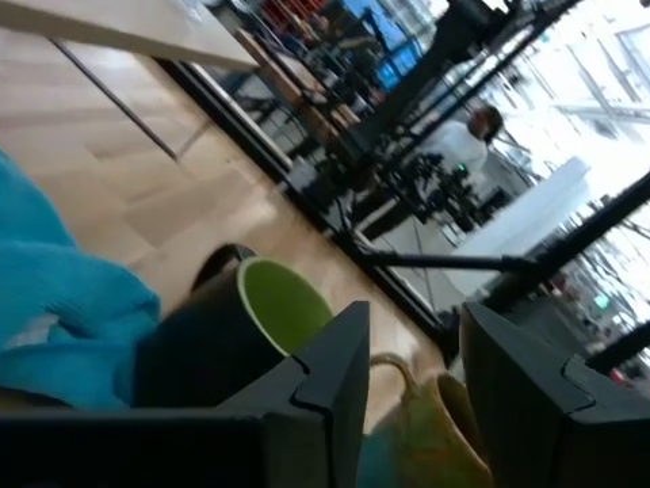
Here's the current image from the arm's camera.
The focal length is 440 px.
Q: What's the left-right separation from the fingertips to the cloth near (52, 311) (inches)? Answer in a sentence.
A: The lateral shift required before the jaws line up with the cloth near (52, 311) is 6.8 in to the left.
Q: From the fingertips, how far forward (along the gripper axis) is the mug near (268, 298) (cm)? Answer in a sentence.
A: Depth-wise, along the approach, the mug near (268, 298) lies in front of the fingers by 17.1 cm.
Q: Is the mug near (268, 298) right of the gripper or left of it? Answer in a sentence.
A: With the gripper as reference, the mug near (268, 298) sits to the left.
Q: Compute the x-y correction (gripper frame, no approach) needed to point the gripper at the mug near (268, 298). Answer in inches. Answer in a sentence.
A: Aligning the claw with the mug near (268, 298) in the end effector's frame takes 3.5 in to the left and 3.1 in down.
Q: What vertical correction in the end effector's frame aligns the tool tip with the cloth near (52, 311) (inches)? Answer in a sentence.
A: The gripper's vertical error to the cloth near (52, 311), expressed in its own frame, is 1.9 in down.
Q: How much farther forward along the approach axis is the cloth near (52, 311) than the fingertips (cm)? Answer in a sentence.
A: The fingertips would draw level with the cloth near (52, 311) after a forward move of 9.4 cm.
